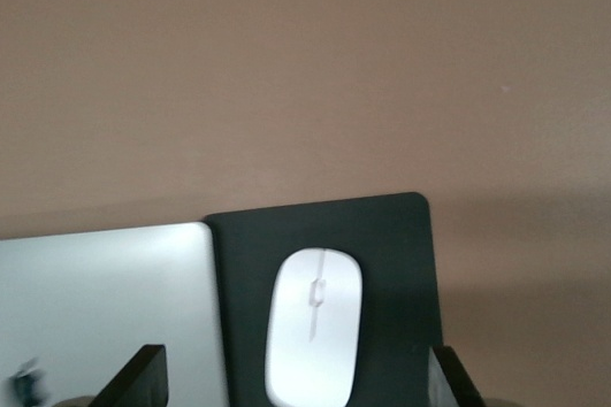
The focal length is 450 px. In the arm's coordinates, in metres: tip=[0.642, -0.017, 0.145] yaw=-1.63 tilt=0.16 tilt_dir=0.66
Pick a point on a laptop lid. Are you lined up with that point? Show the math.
Laptop lid: pixel (81, 312)
Spot straight below the gripper: (332, 300)
Gap right in the image ≈ -0.180 m
Gap up in the image ≈ -0.010 m
Image right, in the arm's axes = (cos(yaw), sin(yaw)) = (cos(-1.63), sin(-1.63)) = (-0.059, -0.998)
Image up, in the arm's axes = (-sin(yaw), cos(yaw)) = (0.998, -0.059)
Move = gap right * image right + gap up * image up = -0.180 * (-0.059, -0.998) + (-0.010) * (0.998, -0.059) = (0.001, 0.180) m
Target = tip + move = (0.642, -0.017) + (0.001, 0.180) = (0.643, 0.163) m
Length of the move = sqrt(0.001^2 + 0.180^2) = 0.180 m
Lined up (within 0.02 m)? 0.180 >= 0.02, so no
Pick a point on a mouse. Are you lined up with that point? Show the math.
Mouse: pixel (315, 331)
Spot straight below the gripper: (332, 300)
Gap right in the image ≈ -0.012 m
Gap up in the image ≈ -0.021 m
Image right, in the arm's axes = (cos(yaw), sin(yaw)) = (cos(-1.63), sin(-1.63)) = (-0.059, -0.998)
Image up, in the arm's axes = (-sin(yaw), cos(yaw)) = (0.998, -0.059)
Move = gap right * image right + gap up * image up = -0.012 * (-0.059, -0.998) + (-0.021) * (0.998, -0.059) = (-0.020, 0.013) m
Target = tip + move = (0.642, -0.017) + (-0.020, 0.013) = (0.622, -0.004) m
Length of the move = sqrt((-0.020)^2 + 0.013^2) = 0.024 m
Lined up (within 0.02 m)? 0.024 >= 0.02, so no
